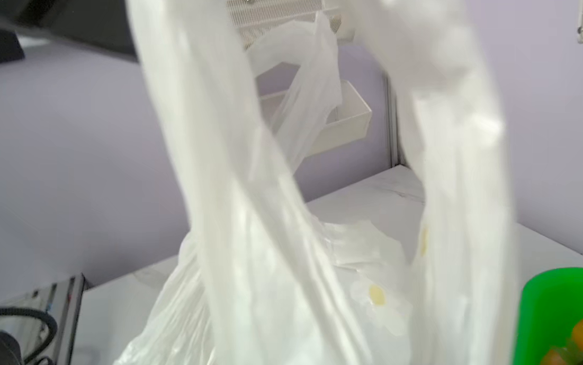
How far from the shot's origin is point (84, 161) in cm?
65.3

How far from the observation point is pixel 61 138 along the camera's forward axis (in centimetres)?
62.9

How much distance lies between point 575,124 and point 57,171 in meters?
0.82

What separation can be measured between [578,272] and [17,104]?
2.591 feet

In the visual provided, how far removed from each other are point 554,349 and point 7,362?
20.94 inches

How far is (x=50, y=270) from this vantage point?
0.69 metres

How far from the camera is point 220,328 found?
68mm

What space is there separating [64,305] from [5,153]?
0.25 m

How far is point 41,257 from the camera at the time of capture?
0.68 meters

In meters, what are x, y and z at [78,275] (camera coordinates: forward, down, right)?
(0.714, 0.165, -0.399)

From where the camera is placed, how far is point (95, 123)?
0.64 m

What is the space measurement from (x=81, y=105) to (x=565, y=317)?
0.73m

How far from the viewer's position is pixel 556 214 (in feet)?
1.75

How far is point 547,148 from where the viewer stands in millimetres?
518

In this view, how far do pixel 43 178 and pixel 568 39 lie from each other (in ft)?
2.73

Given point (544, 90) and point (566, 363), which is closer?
point (566, 363)

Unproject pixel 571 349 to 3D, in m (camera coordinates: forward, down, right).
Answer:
(0.299, 0.141, 0.253)

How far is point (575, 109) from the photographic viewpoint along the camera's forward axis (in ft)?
1.53

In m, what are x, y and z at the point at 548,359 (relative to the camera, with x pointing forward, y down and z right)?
(0.299, 0.148, 0.230)
